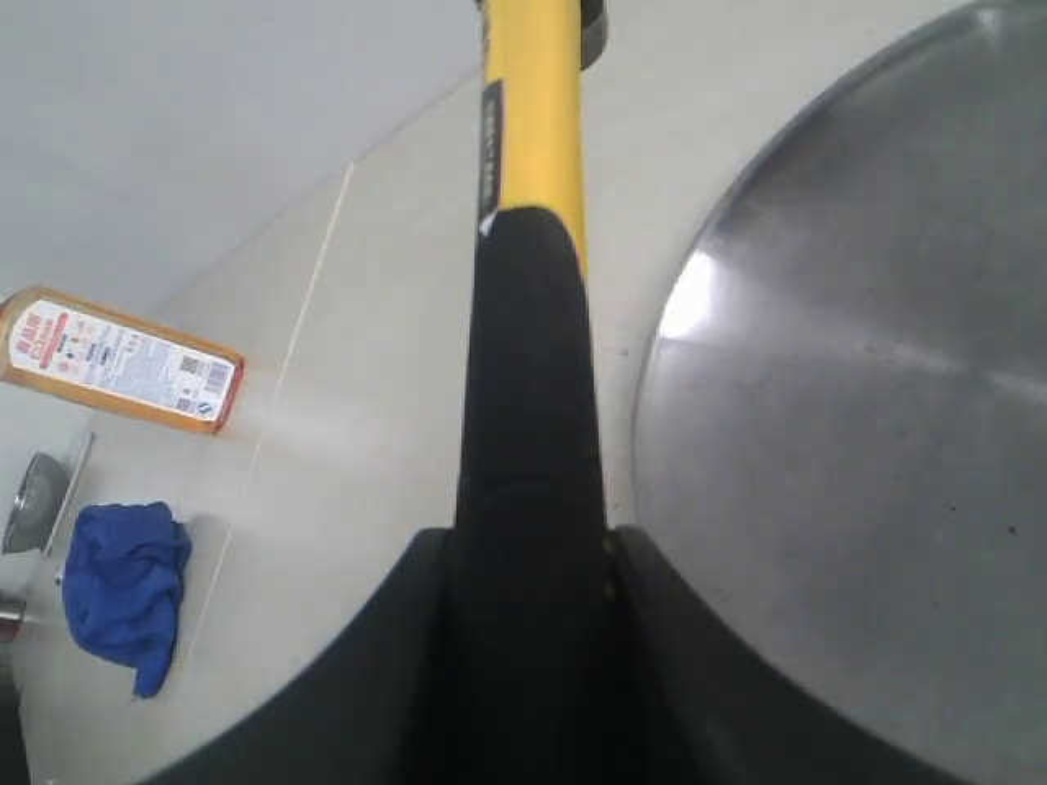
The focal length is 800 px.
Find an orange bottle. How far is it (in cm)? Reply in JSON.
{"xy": [115, 365], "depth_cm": 75.0}
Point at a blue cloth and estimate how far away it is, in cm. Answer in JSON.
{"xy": [120, 594], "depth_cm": 69.1}
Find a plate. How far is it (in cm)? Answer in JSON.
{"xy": [851, 411], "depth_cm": 22.6}
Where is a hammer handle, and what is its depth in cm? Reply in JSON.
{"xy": [527, 327], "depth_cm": 10.8}
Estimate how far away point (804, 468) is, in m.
0.227
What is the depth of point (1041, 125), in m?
0.214
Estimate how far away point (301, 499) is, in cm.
55.2
